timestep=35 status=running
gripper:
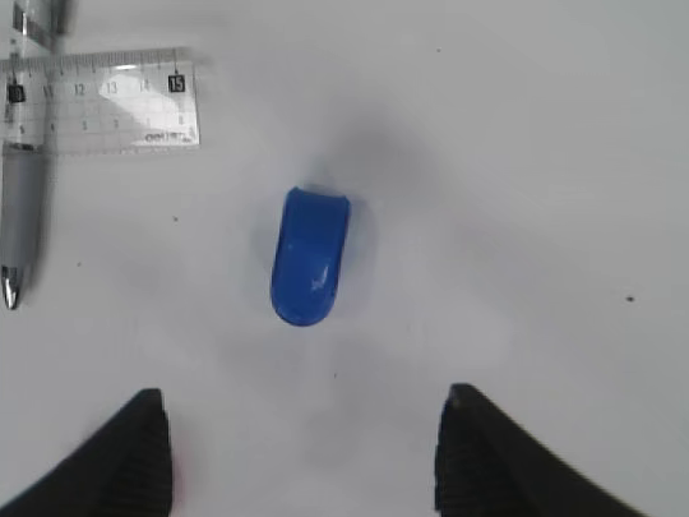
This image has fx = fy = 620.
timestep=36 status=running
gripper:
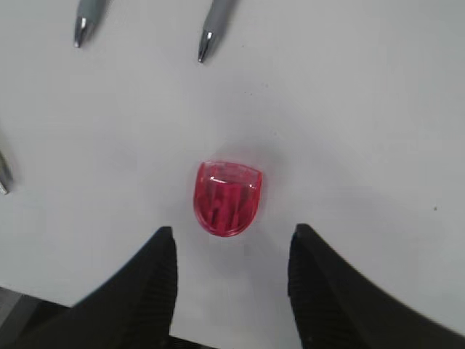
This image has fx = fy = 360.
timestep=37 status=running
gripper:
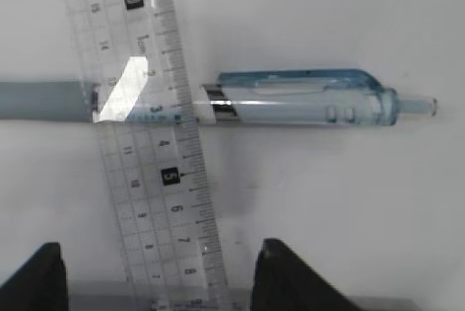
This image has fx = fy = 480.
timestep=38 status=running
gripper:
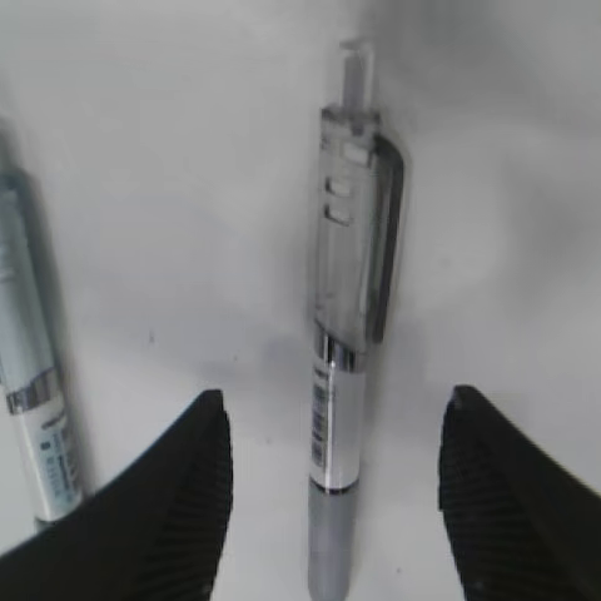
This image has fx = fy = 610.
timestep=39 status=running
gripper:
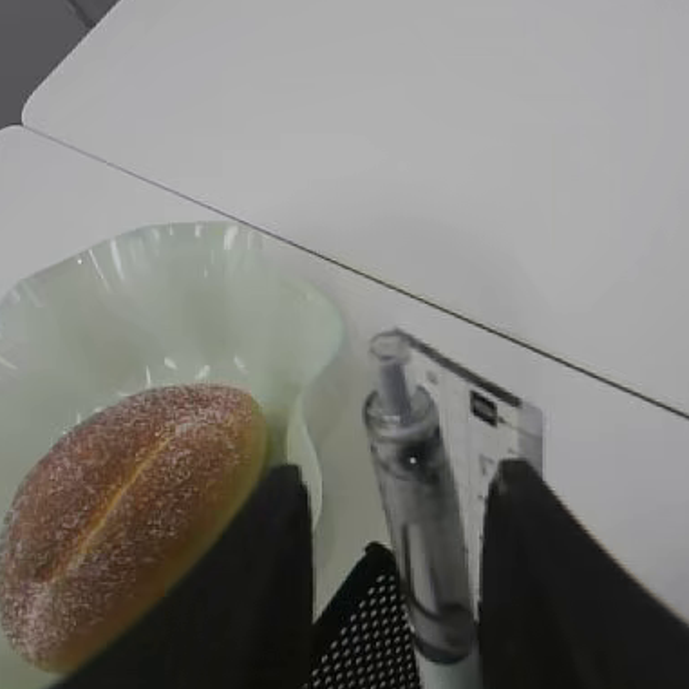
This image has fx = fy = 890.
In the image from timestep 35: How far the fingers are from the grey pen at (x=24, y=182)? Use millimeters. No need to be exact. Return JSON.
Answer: {"value_mm": 131}
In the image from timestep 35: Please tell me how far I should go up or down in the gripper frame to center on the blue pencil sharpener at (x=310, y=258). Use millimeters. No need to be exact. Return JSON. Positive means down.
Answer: {"down_mm": -4}
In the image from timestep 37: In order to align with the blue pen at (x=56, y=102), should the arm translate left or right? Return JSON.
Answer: {"value": "left"}
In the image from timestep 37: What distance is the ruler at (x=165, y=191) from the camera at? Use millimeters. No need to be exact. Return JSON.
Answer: {"value_mm": 148}
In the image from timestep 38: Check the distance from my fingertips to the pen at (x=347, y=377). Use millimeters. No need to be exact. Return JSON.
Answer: {"value_mm": 11}
